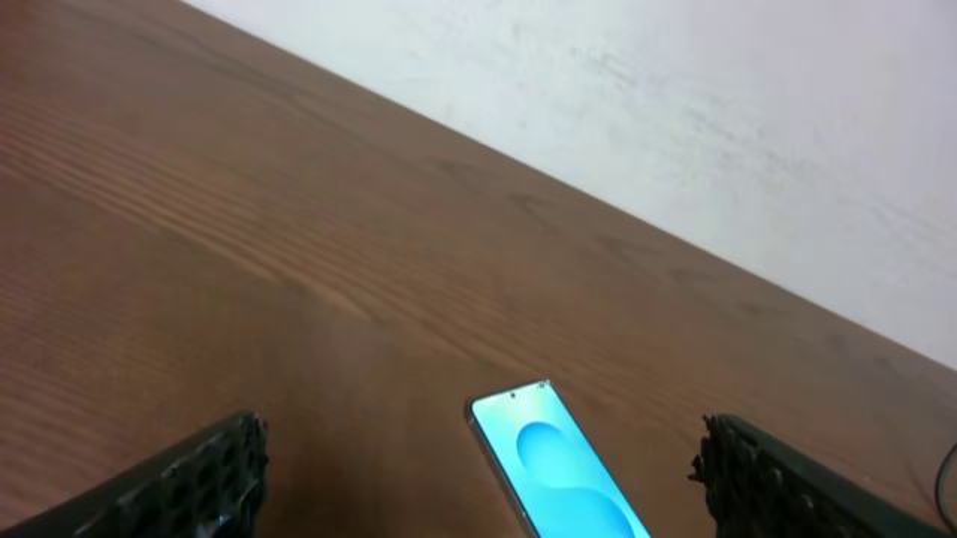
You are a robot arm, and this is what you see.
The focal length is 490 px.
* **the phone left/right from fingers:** right: 47 mm
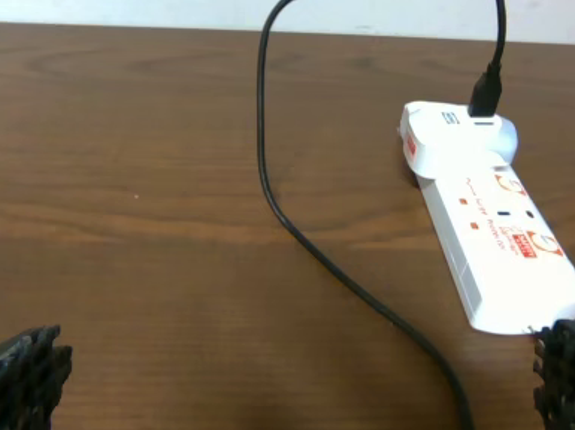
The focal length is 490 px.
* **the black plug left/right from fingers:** right: 122 mm
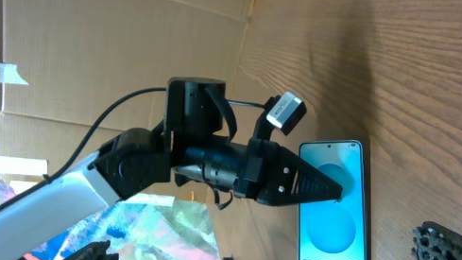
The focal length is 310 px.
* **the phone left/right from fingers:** right: 87 mm
